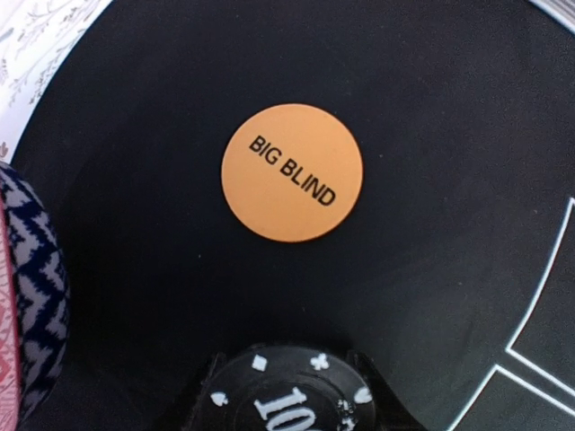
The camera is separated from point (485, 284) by 9.2cm.
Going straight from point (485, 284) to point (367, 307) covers 4.5cm.
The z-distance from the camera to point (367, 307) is 9.6cm.
